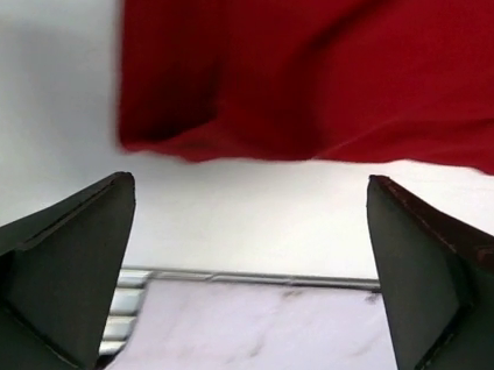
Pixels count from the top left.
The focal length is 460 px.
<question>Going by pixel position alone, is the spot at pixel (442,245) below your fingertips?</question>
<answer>Yes.</answer>
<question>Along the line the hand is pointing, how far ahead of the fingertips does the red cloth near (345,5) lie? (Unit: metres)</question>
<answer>That'd be 0.076 metres.</answer>
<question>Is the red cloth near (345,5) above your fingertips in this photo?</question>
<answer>Yes.</answer>
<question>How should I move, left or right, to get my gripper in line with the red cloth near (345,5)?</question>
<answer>Pretty sure it's right.</answer>
